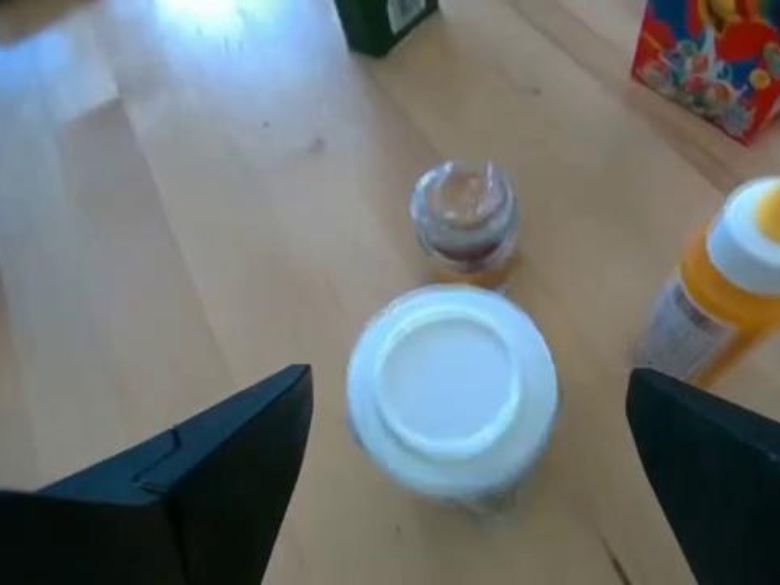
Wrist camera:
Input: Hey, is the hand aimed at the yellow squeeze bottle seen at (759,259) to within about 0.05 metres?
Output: nope
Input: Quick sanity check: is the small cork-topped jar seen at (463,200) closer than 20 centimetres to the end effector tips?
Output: yep
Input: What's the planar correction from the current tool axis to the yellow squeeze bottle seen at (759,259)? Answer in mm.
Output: right by 72 millimetres, then up by 21 millimetres
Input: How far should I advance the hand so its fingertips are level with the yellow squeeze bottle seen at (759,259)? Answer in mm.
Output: 25 millimetres
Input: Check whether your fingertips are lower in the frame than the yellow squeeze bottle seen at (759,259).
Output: yep
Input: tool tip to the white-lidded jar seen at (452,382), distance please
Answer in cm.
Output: 0.4 centimetres
